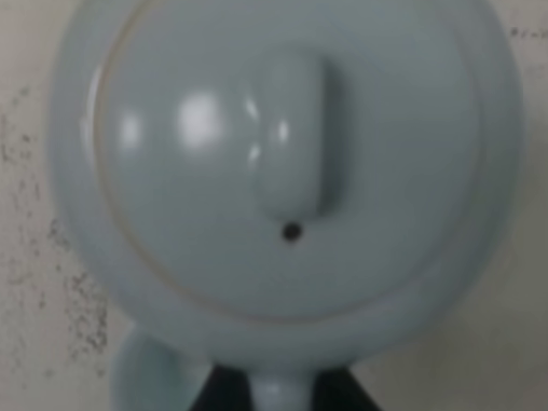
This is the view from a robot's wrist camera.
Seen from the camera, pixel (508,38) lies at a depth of 9.2 in.
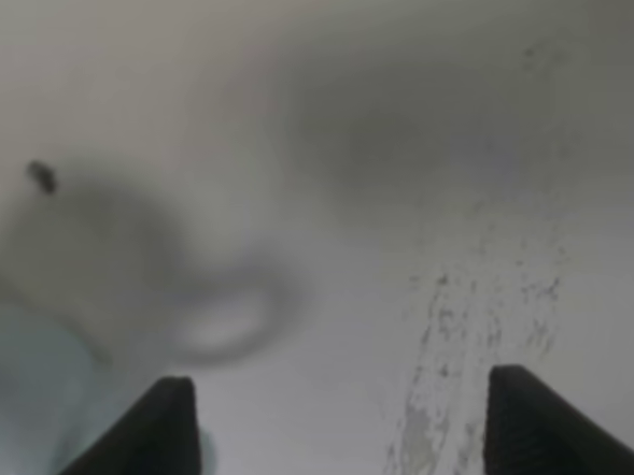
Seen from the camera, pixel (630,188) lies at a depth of 8.0 in.
